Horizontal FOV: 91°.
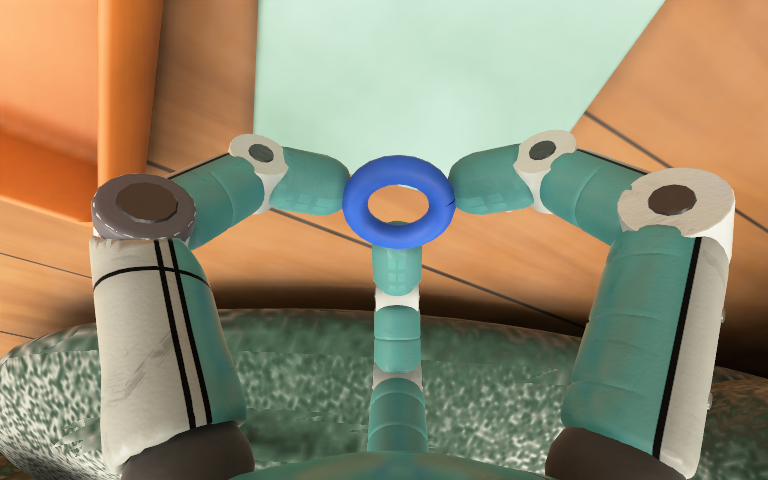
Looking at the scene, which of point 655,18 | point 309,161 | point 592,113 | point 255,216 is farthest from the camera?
point 255,216

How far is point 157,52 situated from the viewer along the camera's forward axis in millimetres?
141

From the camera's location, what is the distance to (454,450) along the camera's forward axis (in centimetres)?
23.3

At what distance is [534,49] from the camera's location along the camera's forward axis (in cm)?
13.5

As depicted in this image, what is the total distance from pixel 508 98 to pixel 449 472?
0.471 feet

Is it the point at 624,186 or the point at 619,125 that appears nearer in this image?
the point at 624,186

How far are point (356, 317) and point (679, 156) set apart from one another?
0.18 meters

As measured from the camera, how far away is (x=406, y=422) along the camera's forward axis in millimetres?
100

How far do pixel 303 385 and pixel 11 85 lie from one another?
0.19 metres

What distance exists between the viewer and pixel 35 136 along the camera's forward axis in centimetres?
16.8

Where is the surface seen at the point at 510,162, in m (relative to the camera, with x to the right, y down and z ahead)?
(0.028, -0.017, 0.085)

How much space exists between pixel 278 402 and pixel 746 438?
0.24 m

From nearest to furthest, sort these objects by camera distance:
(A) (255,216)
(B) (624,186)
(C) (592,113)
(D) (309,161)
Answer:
(B) (624,186)
(D) (309,161)
(C) (592,113)
(A) (255,216)

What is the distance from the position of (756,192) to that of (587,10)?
0.474 ft

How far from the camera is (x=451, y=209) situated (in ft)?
0.31

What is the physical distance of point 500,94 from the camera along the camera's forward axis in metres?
0.15

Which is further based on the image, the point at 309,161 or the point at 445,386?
the point at 445,386

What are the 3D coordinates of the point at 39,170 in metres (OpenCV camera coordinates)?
(-0.147, -0.030, 0.162)

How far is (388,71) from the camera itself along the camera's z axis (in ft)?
0.47

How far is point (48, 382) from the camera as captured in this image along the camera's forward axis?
239 mm

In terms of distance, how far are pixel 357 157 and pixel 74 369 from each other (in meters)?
0.22

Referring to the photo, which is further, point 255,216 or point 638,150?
point 255,216

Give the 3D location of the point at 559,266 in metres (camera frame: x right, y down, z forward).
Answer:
(0.108, 0.016, 0.234)
